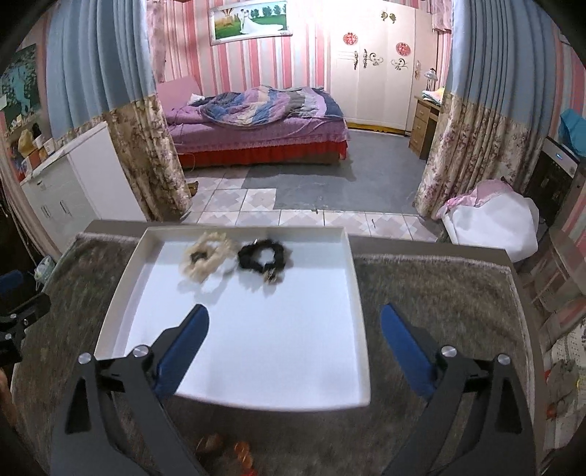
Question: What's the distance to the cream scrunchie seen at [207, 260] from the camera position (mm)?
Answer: Roughly 292 millimetres from the viewpoint.

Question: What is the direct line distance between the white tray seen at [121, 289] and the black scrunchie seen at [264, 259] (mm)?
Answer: I get 227 millimetres.

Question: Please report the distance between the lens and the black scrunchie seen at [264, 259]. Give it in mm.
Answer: Maybe 324 millimetres.

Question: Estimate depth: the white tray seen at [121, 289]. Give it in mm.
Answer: 255 millimetres from the camera.

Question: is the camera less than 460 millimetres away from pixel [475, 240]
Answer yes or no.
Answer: No.

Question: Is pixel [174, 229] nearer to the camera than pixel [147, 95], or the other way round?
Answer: pixel [174, 229]

